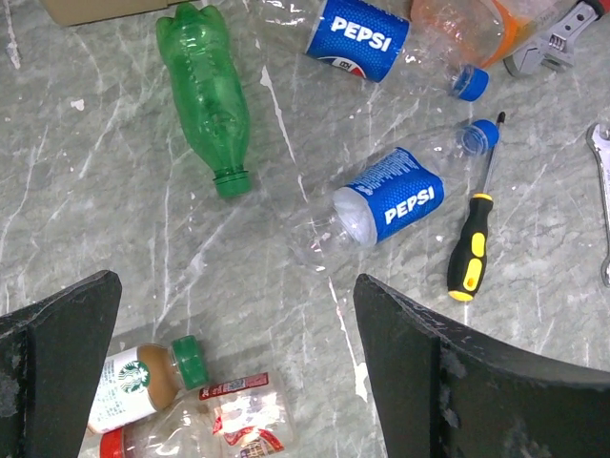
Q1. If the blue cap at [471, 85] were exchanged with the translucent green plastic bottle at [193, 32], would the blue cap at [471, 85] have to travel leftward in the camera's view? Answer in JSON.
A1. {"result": "yes"}

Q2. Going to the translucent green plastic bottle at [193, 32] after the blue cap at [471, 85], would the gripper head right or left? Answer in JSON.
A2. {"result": "left"}

